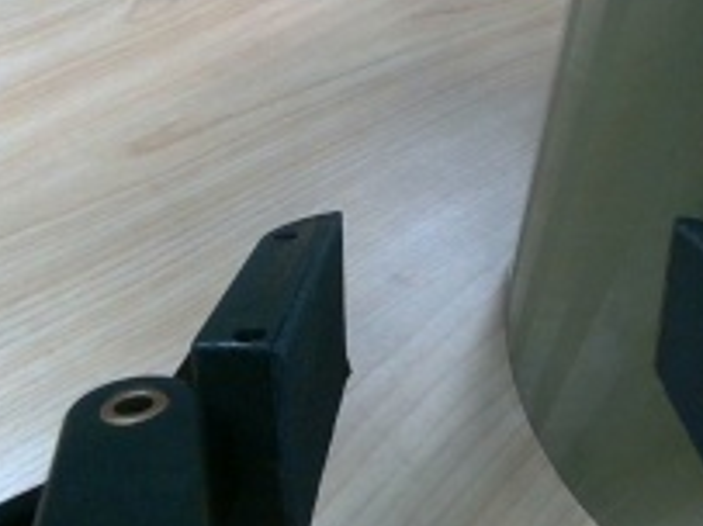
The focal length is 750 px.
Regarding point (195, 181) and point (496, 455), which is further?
point (195, 181)

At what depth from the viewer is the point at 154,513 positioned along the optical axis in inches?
2.31

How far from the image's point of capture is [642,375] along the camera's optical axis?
14.3cm

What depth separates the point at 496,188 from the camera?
9.39 inches

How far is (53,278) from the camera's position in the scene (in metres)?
0.214

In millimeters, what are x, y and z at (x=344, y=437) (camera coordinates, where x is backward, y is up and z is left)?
(-192, -44, 1)

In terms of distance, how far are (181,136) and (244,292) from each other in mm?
169

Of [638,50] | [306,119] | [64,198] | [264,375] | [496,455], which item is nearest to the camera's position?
[264,375]

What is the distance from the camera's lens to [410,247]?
0.737ft

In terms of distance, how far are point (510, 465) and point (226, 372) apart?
132 mm

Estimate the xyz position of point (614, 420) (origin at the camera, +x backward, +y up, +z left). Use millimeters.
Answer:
(-161, -35, -58)

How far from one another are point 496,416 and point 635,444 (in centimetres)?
4.5

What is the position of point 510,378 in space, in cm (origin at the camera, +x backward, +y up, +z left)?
(-20.2, -3.2, -4.4)

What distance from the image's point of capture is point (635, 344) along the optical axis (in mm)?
142

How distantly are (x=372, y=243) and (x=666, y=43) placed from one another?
0.136 m

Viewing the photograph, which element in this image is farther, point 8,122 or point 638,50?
point 8,122

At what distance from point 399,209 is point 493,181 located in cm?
3.3

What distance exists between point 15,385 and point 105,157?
7.6 centimetres

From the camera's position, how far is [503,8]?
0.951 feet

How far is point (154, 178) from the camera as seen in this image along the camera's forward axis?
234mm

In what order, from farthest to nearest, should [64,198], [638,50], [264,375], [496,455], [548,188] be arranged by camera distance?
1. [64,198]
2. [496,455]
3. [548,188]
4. [638,50]
5. [264,375]

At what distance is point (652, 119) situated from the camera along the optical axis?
10.6 cm

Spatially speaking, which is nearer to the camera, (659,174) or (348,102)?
(659,174)
